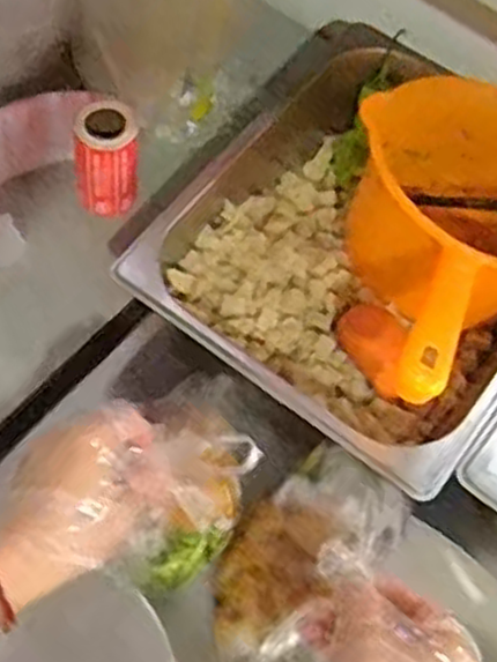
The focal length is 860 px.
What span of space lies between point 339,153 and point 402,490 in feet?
1.082

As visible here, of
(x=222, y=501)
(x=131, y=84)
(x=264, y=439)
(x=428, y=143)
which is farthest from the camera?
(x=428, y=143)

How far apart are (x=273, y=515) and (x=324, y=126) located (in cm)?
36.8

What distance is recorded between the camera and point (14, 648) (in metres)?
0.544

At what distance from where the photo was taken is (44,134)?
68.7 centimetres

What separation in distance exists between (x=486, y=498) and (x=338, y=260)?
218 mm

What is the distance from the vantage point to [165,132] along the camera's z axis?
0.724 metres

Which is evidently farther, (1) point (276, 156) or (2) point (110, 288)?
(1) point (276, 156)

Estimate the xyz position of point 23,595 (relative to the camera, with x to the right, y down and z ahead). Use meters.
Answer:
(-0.110, 0.130, 0.408)

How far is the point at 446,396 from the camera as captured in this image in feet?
2.127

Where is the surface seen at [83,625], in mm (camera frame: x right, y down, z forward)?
(-109, 196, 554)

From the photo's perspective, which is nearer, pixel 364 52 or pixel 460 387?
pixel 460 387

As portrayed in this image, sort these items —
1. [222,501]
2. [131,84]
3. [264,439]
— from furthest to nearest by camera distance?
[131,84], [264,439], [222,501]

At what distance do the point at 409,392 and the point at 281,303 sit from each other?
0.181 meters

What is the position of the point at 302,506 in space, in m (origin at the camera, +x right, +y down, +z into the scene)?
(0.034, 0.114, 0.556)

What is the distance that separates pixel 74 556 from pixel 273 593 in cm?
16.5

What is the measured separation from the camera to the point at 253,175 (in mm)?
769

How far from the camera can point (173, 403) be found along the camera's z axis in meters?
0.590

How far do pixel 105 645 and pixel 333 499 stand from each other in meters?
0.176

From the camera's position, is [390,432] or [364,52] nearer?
[390,432]

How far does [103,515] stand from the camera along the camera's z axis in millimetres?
442

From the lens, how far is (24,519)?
42.5 cm

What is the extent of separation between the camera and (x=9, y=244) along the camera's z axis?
2.140 feet
